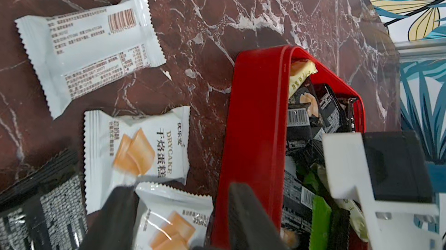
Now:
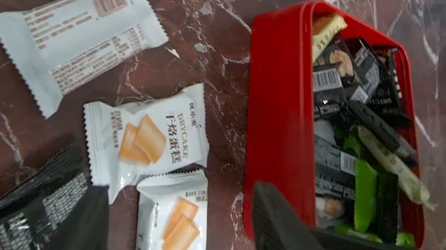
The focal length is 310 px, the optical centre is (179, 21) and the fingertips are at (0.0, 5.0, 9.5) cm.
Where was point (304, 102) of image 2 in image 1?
[278, 134]
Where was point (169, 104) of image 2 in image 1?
[160, 121]
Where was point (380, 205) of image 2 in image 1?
[332, 240]
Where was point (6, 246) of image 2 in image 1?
[2, 239]
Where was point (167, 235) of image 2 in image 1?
[156, 245]
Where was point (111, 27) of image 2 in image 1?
[119, 43]
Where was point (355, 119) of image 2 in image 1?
[317, 157]
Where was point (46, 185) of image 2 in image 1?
[44, 184]
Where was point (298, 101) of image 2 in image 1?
[273, 133]
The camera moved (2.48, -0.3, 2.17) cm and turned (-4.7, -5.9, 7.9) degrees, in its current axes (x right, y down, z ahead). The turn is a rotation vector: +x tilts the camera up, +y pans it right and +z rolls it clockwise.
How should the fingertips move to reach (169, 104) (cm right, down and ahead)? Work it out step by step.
Same point in image 1: (160, 121)
Lens distortion: small
Corrected for the turn = (160, 121) rotated by (4.7, 5.9, -7.9) degrees = (204, 93)
Parallax in x = 204 − 169 = 35 px
Pixels from centre = 204 − 179 = 25 px
Depth = (focal length × move right − pixels from centre × move ahead) / parallax = (310 × 2.48 − 25 × 2.17) / 35 = (768.8 − 54.25) / 35 = 714.55 / 35 = 20.4 cm
Right of the camera ≈ -0.6 cm
Down from the camera ≈ 5.1 cm
Offset = (right, down, depth) − fingertips = (-0.6, 5.1, 20.4) − (0.0, 5.0, 9.5) = (-0.6, 0.1, 10.9) cm
Between the fingers? no
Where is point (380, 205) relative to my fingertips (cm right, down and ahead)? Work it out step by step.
Same point in image 1: (332, 240)
Lens distortion: small, but non-square pixels can throw off triangulation
Depth by eye ≈ 26.6 cm
Right of the camera ≈ 17.3 cm
Down from the camera ≈ 14.8 cm
Offset = (right, down, depth) − fingertips = (17.3, 14.8, 26.6) − (0.0, 5.0, 9.5) = (17.3, 9.8, 17.1) cm
Between the fingers? no
